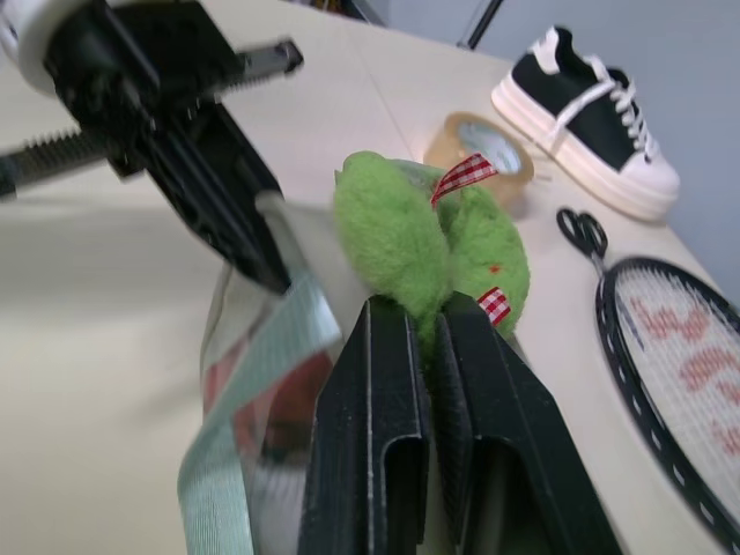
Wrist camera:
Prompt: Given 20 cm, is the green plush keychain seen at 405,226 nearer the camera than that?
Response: Yes.

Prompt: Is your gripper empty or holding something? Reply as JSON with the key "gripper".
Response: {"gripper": "holding something"}

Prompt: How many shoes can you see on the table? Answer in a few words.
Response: Just one shoe

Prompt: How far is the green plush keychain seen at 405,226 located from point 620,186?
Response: About 53.1 cm.

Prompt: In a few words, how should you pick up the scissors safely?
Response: By the handles, keeping the blades closed

